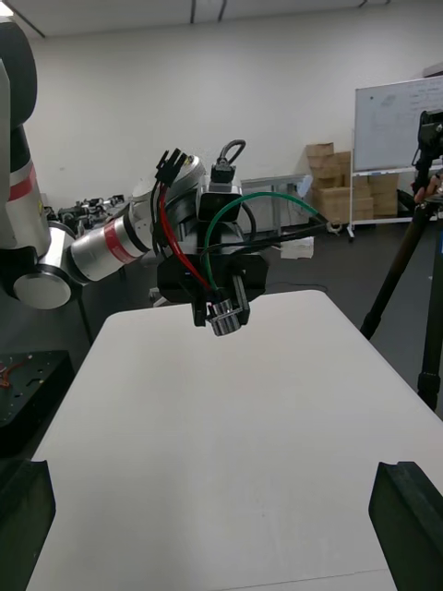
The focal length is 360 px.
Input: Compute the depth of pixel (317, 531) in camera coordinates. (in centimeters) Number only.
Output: 47
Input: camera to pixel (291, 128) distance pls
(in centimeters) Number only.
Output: 455
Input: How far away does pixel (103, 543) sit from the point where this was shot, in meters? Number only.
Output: 0.49
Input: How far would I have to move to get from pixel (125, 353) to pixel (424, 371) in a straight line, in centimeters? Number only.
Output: 82
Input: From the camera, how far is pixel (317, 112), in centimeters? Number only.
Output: 449
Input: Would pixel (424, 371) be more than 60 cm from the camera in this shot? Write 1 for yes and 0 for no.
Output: 1
